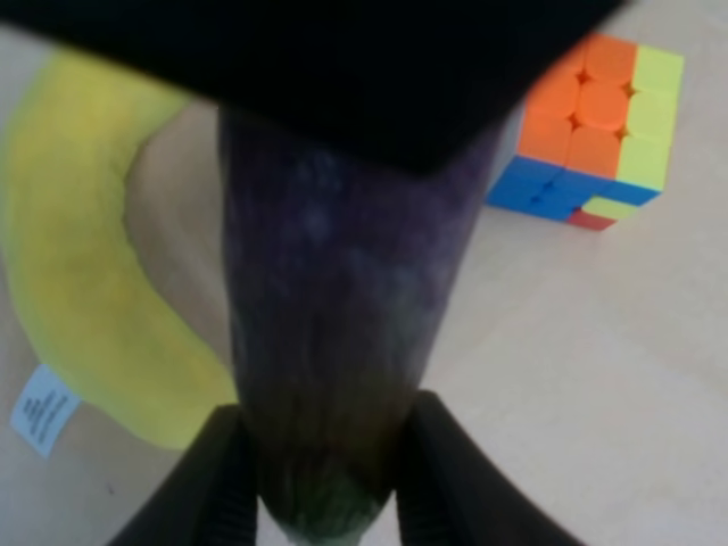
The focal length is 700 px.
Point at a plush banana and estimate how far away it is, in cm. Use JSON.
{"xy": [94, 319], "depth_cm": 23.6}
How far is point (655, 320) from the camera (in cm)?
29.7
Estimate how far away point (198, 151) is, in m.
0.29
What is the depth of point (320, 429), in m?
0.10
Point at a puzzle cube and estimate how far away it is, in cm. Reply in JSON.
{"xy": [582, 158], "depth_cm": 24.8}
